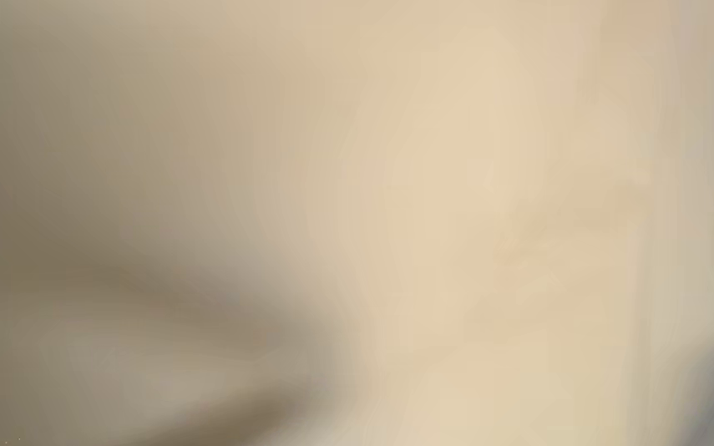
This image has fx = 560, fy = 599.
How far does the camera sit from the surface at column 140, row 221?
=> That's 3.4 in.
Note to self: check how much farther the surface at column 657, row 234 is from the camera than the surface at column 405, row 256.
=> The surface at column 657, row 234 is 2.9 in farther back.
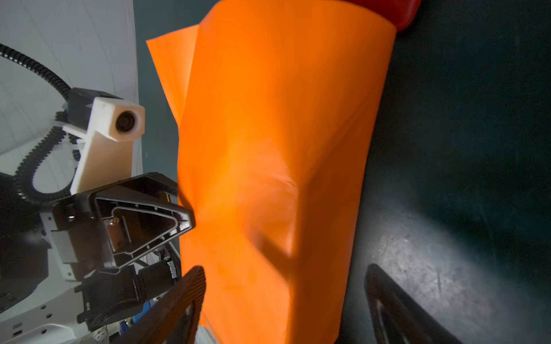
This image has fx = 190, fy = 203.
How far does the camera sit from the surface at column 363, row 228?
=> That's 5.7 in.
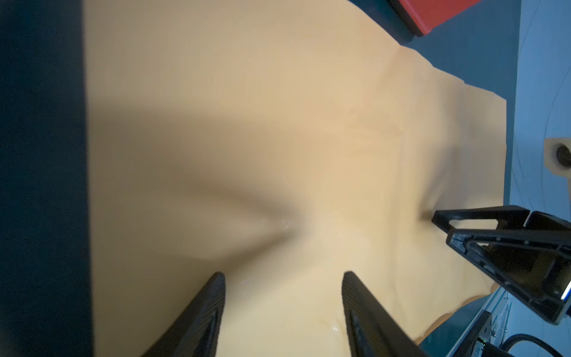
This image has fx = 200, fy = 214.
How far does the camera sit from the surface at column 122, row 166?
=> That's 2.9 in.
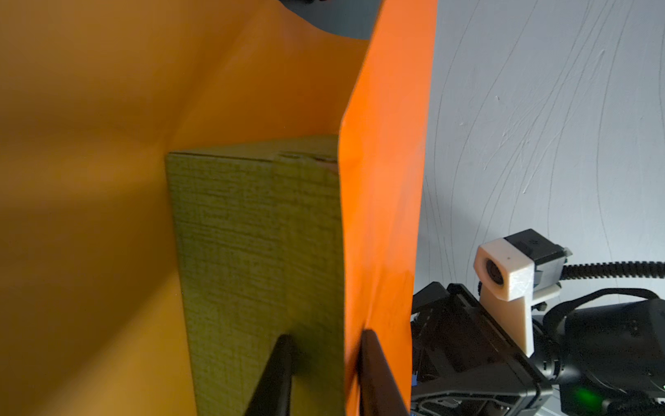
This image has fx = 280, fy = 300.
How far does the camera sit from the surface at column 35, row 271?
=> That's 2.6 in.
